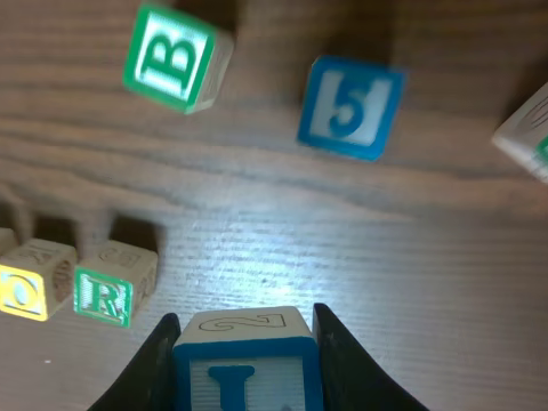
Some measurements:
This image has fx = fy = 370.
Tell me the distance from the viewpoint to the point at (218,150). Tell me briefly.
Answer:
Looking through the camera, the point at (218,150) is about 17.0 cm away.
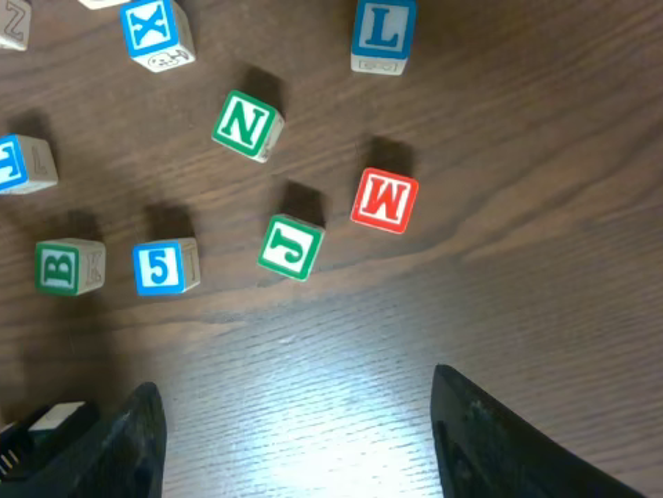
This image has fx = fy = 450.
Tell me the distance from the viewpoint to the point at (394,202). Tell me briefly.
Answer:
Looking through the camera, the point at (394,202) is about 24.7 cm away.
